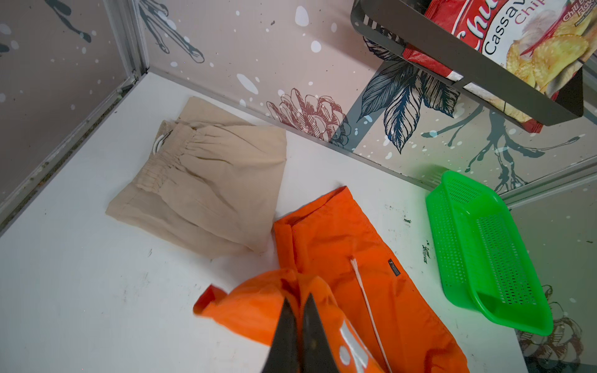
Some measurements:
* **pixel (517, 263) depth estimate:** 585 millimetres
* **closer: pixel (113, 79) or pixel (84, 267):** pixel (84, 267)
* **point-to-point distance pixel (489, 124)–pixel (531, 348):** 598 millimetres
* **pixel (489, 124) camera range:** 555 millimetres
